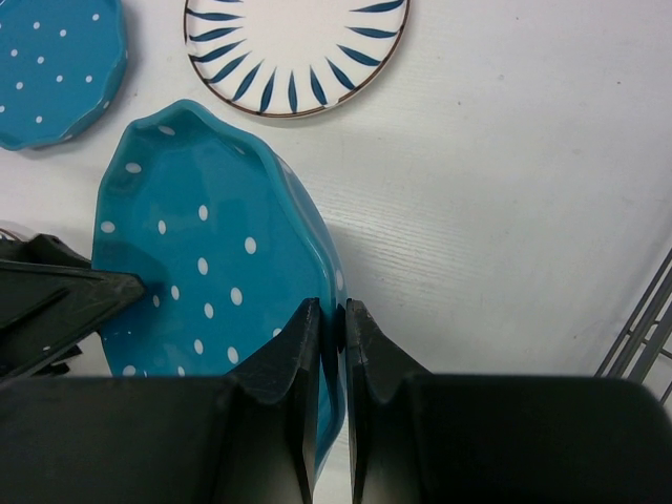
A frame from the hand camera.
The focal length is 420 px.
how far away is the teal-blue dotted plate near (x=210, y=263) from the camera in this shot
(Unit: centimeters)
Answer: 19.4 cm.
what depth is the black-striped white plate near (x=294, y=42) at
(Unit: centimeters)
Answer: 36.2 cm.
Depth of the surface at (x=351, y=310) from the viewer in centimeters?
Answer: 13.0 cm.
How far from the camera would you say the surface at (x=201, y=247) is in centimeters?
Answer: 19.7 cm.
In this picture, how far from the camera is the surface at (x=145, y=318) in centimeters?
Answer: 23.5 cm.
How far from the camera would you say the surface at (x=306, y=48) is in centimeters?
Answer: 35.9 cm.
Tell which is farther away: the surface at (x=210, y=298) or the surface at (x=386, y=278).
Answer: The surface at (x=386, y=278).
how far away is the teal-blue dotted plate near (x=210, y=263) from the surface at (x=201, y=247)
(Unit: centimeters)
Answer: 0.9 cm.
